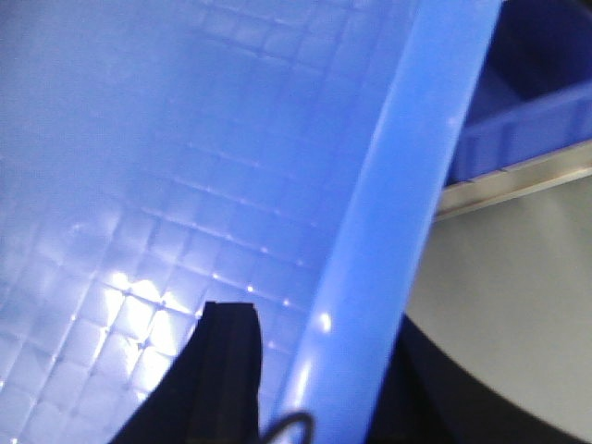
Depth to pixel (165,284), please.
It's roughly 25.4 cm from the lens.
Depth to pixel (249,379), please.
It's roughly 8.4 cm from the lens.
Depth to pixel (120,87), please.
It's roughly 27.7 cm from the lens.
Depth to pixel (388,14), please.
It's roughly 25.8 cm from the lens.
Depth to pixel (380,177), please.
It's roughly 10.5 cm from the lens.
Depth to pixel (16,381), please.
It's roughly 25.7 cm from the lens.
